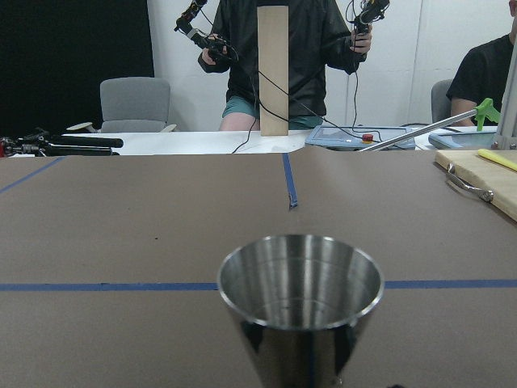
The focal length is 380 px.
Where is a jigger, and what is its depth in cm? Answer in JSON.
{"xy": [300, 300], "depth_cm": 14.2}
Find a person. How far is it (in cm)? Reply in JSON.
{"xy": [307, 50], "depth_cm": 151.0}
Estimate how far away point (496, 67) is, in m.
1.52
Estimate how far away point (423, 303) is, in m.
0.28
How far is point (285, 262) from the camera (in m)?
0.14
